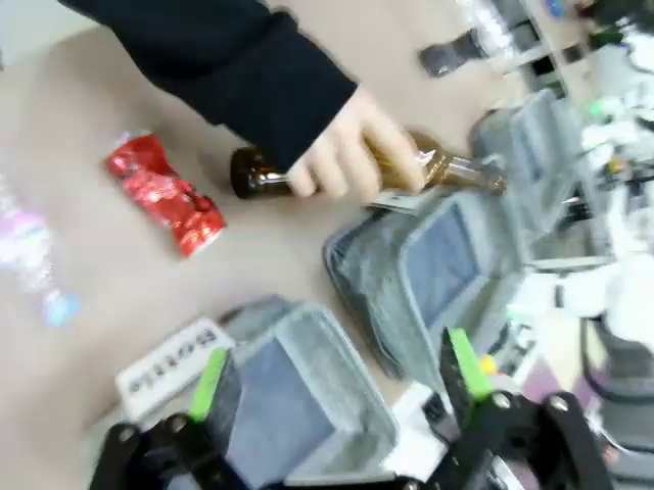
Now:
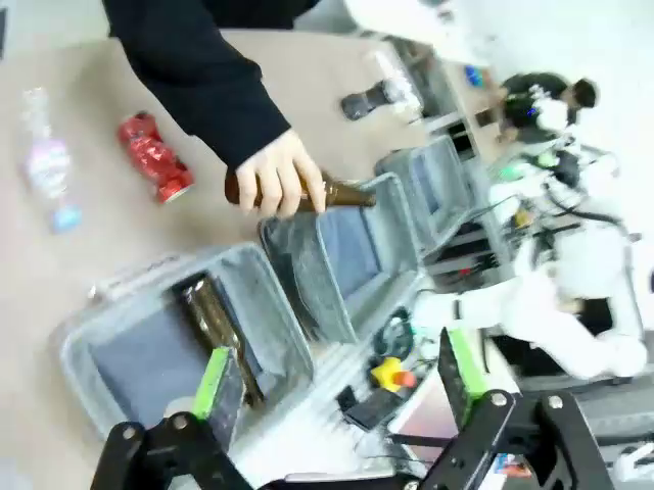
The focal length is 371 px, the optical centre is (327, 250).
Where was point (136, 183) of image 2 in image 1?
[146, 230]
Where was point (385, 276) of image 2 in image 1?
[484, 280]
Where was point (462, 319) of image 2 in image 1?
[562, 307]
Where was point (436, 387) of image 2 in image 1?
[528, 377]
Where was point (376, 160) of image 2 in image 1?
[470, 125]
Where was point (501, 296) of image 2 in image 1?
[607, 285]
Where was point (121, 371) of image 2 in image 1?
hidden
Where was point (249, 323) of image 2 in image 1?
[318, 379]
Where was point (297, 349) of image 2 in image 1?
[377, 410]
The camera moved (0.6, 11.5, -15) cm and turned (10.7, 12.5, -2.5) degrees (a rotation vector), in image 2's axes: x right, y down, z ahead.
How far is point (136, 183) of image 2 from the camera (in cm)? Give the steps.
In image 1: (146, 230)
Lens distortion: too large to triangulate
Depth ≈ 42.8 cm
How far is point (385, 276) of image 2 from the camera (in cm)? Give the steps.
In image 1: (484, 280)
Lens distortion: too large to triangulate
Depth ≈ 75.3 cm
